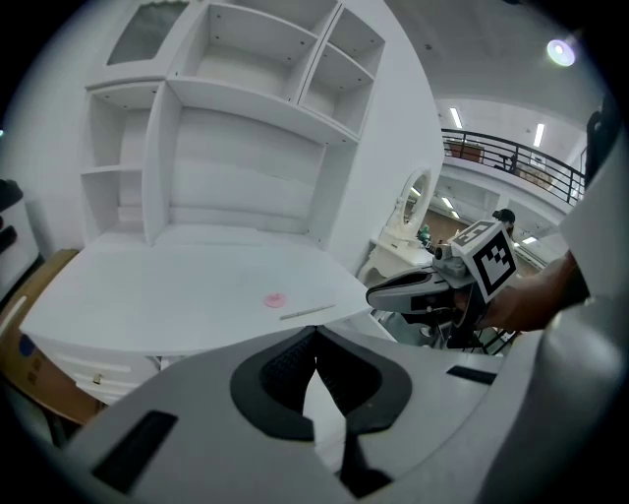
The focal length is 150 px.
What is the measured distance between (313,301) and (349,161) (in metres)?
0.58

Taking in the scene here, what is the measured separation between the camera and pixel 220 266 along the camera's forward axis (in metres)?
0.39

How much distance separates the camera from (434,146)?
1187 mm

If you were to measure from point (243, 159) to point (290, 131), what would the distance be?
0.26m

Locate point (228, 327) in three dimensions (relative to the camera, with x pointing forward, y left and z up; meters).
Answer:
(0.240, 0.160, -0.140)

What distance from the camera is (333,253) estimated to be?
3.729 ft

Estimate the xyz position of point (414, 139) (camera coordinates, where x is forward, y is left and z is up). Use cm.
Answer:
(98.7, -90.1, 101.9)

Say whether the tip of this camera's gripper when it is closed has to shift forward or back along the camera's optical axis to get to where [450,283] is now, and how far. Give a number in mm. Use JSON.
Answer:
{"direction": "forward", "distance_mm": 22}

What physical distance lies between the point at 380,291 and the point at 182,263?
1.601 ft

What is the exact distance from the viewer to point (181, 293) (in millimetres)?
259

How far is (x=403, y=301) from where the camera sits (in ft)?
0.52

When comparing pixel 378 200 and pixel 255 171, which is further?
pixel 378 200

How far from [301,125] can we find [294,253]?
53.0cm

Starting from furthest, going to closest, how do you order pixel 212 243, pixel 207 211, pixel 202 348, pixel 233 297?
1. pixel 207 211
2. pixel 212 243
3. pixel 233 297
4. pixel 202 348

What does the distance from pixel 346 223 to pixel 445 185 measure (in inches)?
195.54

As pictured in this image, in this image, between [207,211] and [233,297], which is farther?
[207,211]

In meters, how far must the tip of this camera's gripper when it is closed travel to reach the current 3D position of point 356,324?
0.46

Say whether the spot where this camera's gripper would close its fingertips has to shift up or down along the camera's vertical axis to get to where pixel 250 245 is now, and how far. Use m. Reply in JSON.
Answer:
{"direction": "up", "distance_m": 0.082}

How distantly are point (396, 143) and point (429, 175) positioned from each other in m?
0.70

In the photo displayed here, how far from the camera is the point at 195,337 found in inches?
7.71

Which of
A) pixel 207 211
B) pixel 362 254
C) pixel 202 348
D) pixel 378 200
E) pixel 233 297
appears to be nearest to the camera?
pixel 202 348

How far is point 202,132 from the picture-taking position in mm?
421

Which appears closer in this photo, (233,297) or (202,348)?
(202,348)

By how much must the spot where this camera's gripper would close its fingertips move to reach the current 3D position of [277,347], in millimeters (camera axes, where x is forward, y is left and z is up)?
(-40, 27, 3)

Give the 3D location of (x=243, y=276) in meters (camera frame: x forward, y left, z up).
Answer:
(0.386, 0.195, -0.064)

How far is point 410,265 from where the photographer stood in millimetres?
1012

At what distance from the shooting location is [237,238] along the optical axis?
1.853ft
